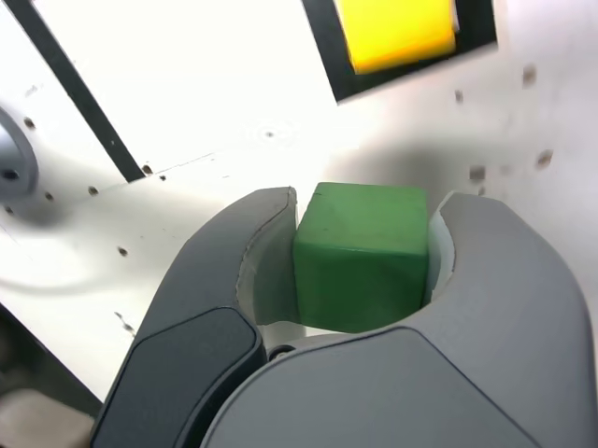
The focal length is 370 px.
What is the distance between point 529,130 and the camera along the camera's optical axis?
0.227 meters

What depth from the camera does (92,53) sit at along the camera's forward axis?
0.255 meters

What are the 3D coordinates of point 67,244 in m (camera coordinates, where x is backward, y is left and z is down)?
(-0.367, 0.231, 0.020)

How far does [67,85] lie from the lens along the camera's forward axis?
272mm

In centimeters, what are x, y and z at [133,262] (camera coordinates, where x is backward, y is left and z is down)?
(-36.2, 16.2, 3.8)

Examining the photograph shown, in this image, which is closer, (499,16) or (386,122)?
(499,16)

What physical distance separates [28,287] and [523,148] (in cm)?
50.9

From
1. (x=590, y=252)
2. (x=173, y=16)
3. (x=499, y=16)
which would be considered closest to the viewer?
(x=499, y=16)

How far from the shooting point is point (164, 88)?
258mm

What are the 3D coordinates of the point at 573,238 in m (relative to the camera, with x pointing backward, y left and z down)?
(-0.259, -0.198, 0.010)

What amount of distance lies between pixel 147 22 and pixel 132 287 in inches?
10.18

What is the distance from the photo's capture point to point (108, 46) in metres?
0.250

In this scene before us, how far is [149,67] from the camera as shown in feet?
0.828

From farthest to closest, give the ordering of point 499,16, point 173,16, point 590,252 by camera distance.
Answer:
point 590,252, point 173,16, point 499,16

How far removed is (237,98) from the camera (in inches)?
9.92

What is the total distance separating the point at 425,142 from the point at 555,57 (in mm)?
82

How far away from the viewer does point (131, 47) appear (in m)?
0.247

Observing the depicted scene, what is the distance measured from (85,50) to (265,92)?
133 mm

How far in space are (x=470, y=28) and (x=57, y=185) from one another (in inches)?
13.61

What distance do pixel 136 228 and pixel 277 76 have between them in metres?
0.194

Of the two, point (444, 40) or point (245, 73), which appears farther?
point (245, 73)

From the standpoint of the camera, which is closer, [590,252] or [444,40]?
[444,40]

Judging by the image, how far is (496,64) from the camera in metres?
0.211
